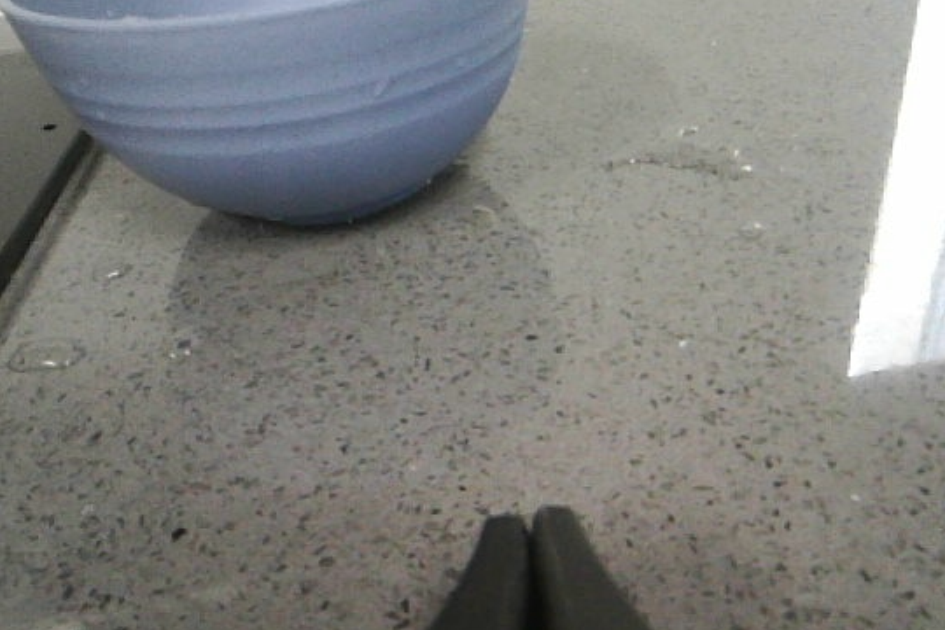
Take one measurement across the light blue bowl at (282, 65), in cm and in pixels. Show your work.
Real size ≈ 12.0 cm
Opposite edges: (49, 83), (508, 83)
Size in the image = 508 - 49 = 459 px
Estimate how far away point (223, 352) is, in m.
0.217
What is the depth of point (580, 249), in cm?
24.3
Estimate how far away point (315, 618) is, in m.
0.151
